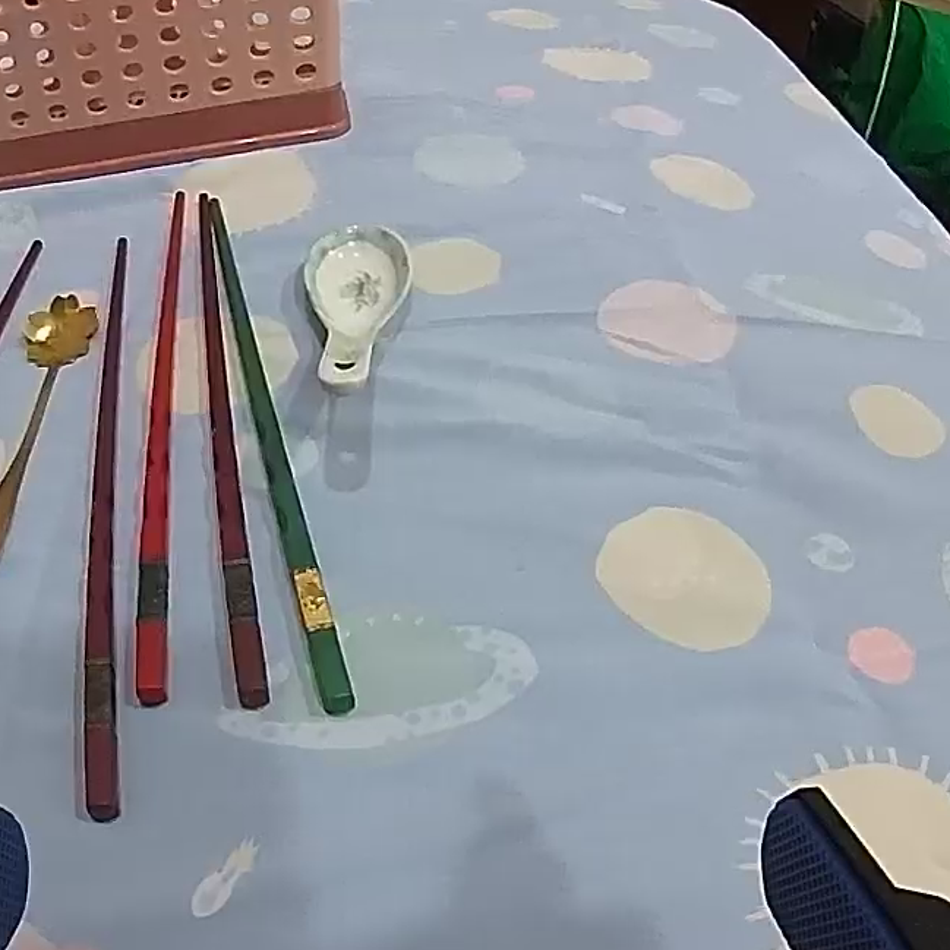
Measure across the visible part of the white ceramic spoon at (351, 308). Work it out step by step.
Actual size ≈ 3.1 cm
Edges: (308, 308), (400, 308)
Apparent size = 400 − 308 = 92 px
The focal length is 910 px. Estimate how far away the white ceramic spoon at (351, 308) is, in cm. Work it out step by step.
Distance = focal length × actual size ÷ apparent size = 910 × 3.1 ÷ 92 = 30.7 cm
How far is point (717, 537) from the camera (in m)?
0.240
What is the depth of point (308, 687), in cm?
21.4
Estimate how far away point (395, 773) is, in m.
0.199
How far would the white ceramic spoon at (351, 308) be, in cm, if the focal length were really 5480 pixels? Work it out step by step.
Distance = focal length × actual size ÷ apparent size = 5480 × 3.1 ÷ 92 = 184.7 cm
